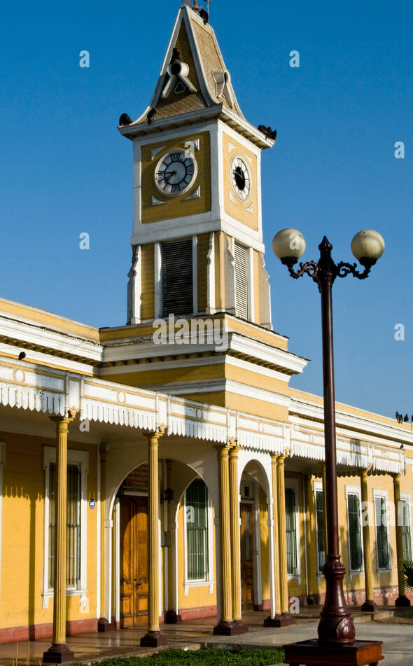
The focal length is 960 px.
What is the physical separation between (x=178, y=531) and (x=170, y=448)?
8.53ft

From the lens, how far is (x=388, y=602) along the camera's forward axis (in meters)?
28.8

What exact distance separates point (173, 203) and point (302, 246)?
11857 mm

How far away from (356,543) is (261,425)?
11356 mm

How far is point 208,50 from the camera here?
23059mm

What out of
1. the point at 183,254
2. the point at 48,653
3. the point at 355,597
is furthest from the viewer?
the point at 355,597

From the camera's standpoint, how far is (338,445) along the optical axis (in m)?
21.6

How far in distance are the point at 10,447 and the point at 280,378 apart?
6693 mm

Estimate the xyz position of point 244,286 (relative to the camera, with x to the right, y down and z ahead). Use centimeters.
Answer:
(84, -104, 2125)

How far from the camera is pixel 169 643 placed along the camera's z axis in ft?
50.0

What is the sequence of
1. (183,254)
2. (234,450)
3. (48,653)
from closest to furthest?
(48,653)
(234,450)
(183,254)

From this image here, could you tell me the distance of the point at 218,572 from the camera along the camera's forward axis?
55.7 ft

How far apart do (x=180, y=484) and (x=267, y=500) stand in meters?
1.78

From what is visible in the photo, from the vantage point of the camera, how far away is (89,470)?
57.6 feet

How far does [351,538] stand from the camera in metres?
28.2

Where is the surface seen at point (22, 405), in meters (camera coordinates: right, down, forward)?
(-2.37, 0.93, 12.26)

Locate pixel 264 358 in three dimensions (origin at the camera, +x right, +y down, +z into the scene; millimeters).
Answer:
(1165, 524, 19344)

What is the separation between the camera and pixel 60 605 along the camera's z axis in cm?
1310

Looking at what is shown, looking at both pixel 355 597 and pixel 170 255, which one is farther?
pixel 355 597

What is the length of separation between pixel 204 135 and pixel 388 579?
52.4 feet

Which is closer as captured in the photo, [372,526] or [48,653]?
[48,653]

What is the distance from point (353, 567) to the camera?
2811 centimetres

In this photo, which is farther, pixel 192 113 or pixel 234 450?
pixel 192 113
